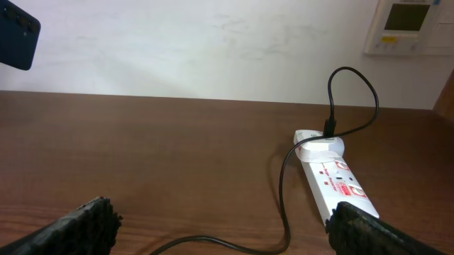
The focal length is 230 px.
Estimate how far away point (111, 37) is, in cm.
55.9
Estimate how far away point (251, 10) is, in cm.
52.4
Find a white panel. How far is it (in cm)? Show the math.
Location: (407, 25)
Edge pixels: (370, 27), (433, 27)
Span in pixels = 433 - 370 = 63 px
Physical span ≈ 14.2 cm
Distance = focal length × physical span / span in pixels = 230 × 14.2 / 63 = 51.8 cm
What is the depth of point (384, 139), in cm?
48.2
